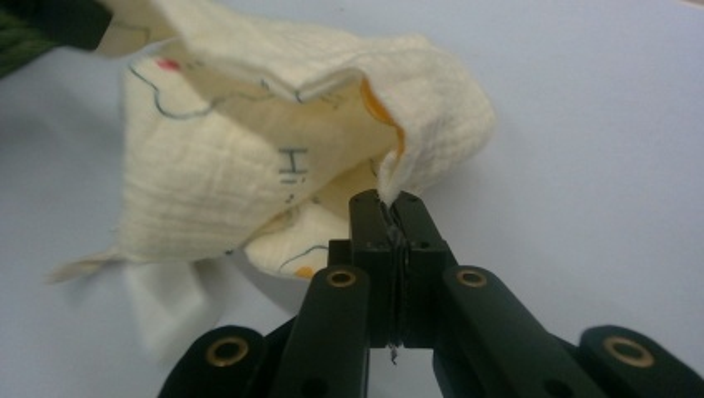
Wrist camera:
**Question:** Can you see whether the cloth near (249, 166) or the spot at pixel (435, 271) is farther from the camera?
**Answer:** cloth near (249, 166)

**Question:** depth from camera for the spot at pixel (146, 315)
(in cm)
**Answer:** 15.6

**Question:** Estimate how far from the lens the spot at pixel (63, 27) is. (in cm)
**Answer:** 13.0

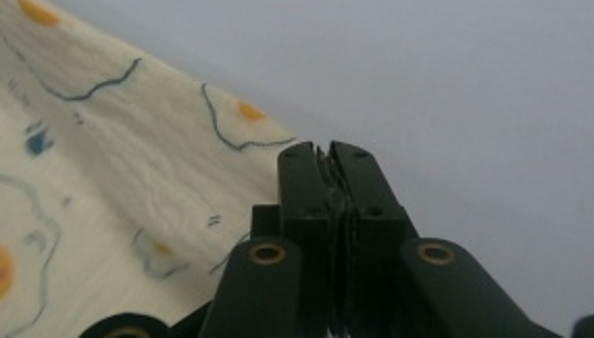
**Question:** Can you see whether the spot at pixel (363, 53) or the cloth near (30, 186) is farther from the camera?
**Answer:** spot at pixel (363, 53)

**Question:** depth from camera for the spot at pixel (551, 13)
(in cm)
**Answer:** 22.7

**Question:** Estimate how far from the lens the spot at pixel (474, 286) is. (in cm)
**Answer:** 6.5

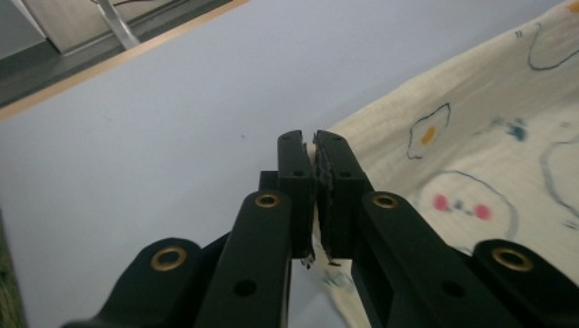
**Question:** Can you see whether the spot at pixel (148, 60) or the cloth near (478, 137) is farther from the camera?
**Answer:** spot at pixel (148, 60)

**Question:** depth from camera for the spot at pixel (74, 144)
(in cm)
**Answer:** 20.1

**Question:** Estimate how far from the lens the spot at pixel (26, 248) is. (in cm)
**Answer:** 16.5

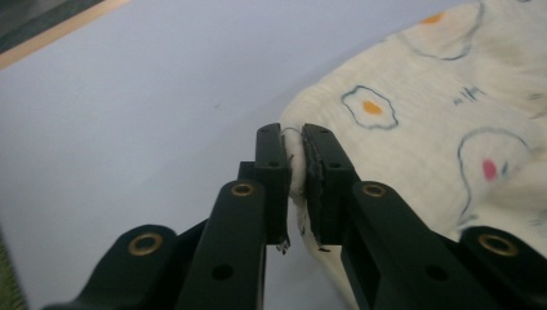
**Question:** Can you see whether the spot at pixel (154, 137) or the spot at pixel (124, 29) is farther from the camera?
**Answer:** spot at pixel (124, 29)

**Question:** depth from camera for the spot at pixel (187, 66)
(in cm)
**Answer:** 20.0

**Question:** Estimate how far from the lens the spot at pixel (116, 30) is. (in cm)
**Answer:** 21.3

